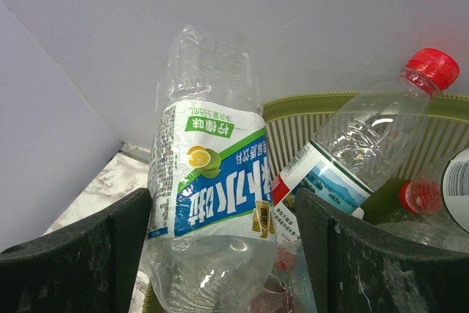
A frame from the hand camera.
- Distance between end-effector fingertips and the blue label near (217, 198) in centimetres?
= 2.1
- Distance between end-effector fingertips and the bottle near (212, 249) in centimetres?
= 3.4
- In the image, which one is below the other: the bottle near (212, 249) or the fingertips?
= the bottle near (212, 249)
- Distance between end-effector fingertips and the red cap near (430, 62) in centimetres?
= 16.1
